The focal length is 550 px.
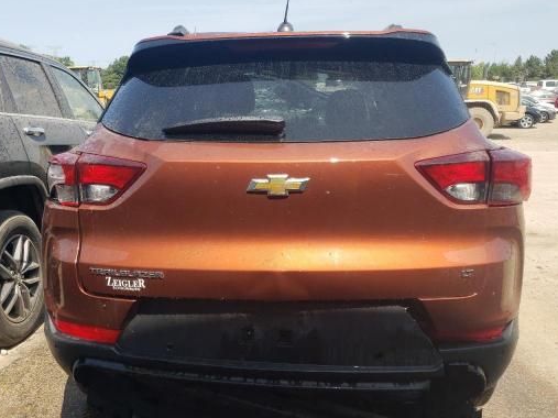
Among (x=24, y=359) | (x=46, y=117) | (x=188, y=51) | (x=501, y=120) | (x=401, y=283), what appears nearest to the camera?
(x=401, y=283)

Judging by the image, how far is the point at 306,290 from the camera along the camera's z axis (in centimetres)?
185

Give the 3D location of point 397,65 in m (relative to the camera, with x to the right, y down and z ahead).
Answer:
(0.47, -0.56, 2.16)

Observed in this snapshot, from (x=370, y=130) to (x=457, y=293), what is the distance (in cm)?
64

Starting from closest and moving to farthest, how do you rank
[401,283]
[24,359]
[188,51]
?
[401,283] < [188,51] < [24,359]

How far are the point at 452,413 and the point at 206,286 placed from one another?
101cm

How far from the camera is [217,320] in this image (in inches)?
75.5

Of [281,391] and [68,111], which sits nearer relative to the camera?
[281,391]

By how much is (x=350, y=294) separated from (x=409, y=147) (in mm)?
546

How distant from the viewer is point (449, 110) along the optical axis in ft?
6.79

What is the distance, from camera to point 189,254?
1906 millimetres

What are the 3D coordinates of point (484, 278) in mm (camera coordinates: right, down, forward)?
(701, 238, 1866)

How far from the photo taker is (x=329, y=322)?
6.13 feet

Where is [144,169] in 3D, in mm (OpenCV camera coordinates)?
(-473, -137, 1926)

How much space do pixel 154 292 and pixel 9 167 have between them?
6.50 ft

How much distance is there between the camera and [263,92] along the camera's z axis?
210 cm

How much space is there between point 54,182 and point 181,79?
63cm

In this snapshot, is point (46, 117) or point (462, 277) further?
point (46, 117)

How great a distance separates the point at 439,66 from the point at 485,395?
1.30 meters

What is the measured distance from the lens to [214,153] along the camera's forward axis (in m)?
1.92

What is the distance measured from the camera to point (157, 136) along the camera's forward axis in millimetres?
2017

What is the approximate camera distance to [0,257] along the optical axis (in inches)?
132

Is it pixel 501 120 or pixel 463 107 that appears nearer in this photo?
pixel 463 107
